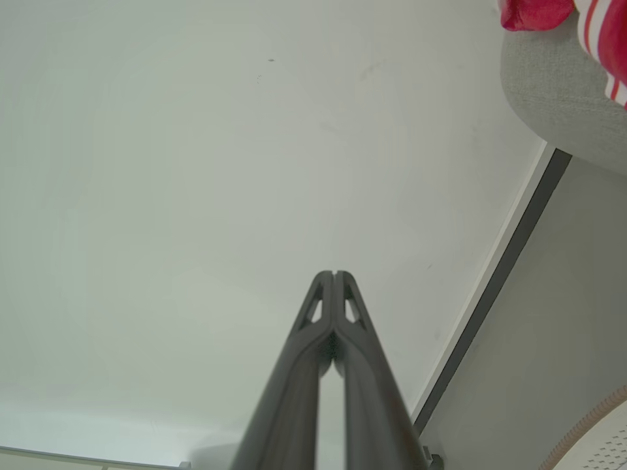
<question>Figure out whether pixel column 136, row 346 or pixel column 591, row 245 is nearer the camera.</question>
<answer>pixel column 591, row 245</answer>
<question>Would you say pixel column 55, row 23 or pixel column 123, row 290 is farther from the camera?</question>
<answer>pixel column 123, row 290</answer>
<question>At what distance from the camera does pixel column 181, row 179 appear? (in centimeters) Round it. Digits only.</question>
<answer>64</answer>
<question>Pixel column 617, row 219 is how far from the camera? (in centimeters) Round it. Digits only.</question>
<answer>48</answer>
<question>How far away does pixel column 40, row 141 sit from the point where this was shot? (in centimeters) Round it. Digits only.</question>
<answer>61</answer>
